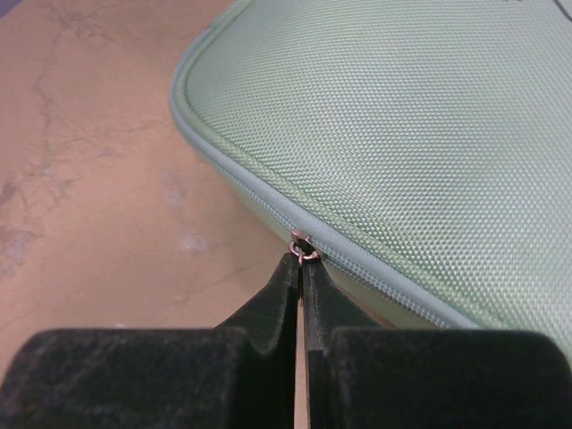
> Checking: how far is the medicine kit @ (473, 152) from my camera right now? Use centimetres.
12.3 cm
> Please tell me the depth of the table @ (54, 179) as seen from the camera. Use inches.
11.5 in
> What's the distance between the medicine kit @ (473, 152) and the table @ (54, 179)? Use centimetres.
28.5 cm
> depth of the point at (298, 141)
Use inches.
5.5 in
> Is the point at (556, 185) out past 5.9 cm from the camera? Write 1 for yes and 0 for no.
1
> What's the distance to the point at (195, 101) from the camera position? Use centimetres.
16.2 cm
